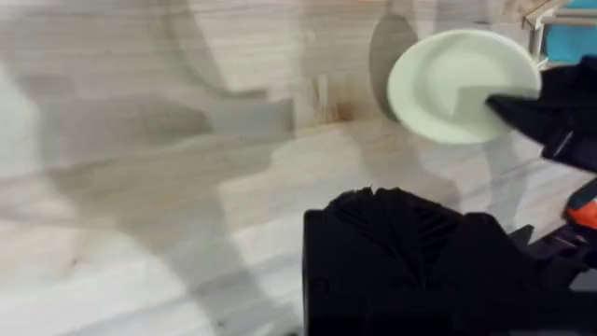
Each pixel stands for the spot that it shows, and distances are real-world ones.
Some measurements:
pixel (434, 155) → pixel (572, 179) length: 0.527 m
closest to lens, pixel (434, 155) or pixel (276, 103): pixel (276, 103)
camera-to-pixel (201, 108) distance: 0.250 m
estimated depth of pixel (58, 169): 0.218 m
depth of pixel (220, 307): 0.342 m
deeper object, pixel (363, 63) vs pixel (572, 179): pixel (572, 179)
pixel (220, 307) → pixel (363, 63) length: 0.274 m
